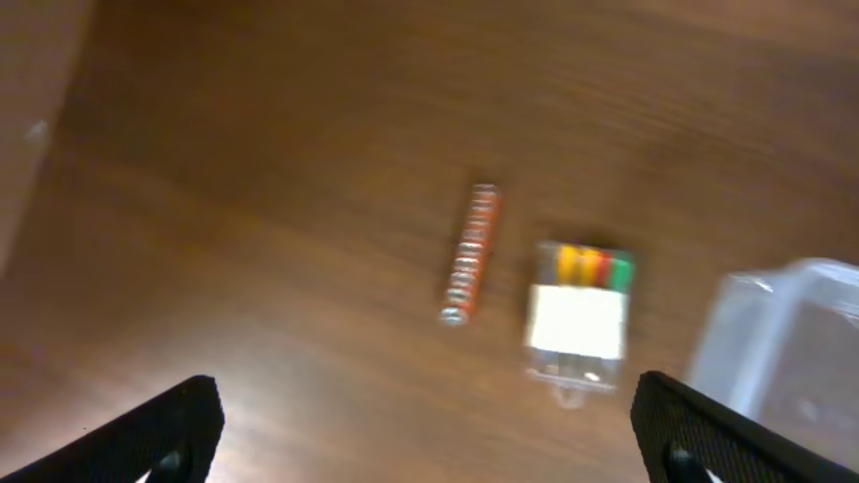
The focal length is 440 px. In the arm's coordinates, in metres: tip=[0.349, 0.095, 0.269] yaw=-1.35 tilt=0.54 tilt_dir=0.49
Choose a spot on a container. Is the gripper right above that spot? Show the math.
Container: pixel (800, 374)
Spot straight below the gripper: (480, 302)
Error right in the image ≈ 0.250 m
Error up in the image ≈ -0.052 m
Image right, in the arm's axes = (cos(yaw), sin(yaw)) = (cos(-1.35), sin(-1.35)) = (0.219, -0.976)
Image up, in the arm's axes = (-sin(yaw), cos(yaw)) = (0.976, 0.219)
Move = error right × image right + error up × image up = 0.250 × (0.219, -0.976) + (-0.052) × (0.976, 0.219) = (0.004, -0.255) m
New position = tip + move = (0.349, 0.095) + (0.004, -0.255) = (0.353, -0.160) m
Length of the move = √(0.004² + (-0.255)²) = 0.255 m
Lined up (within 0.02 m)? 0.255 ≥ 0.02, so no
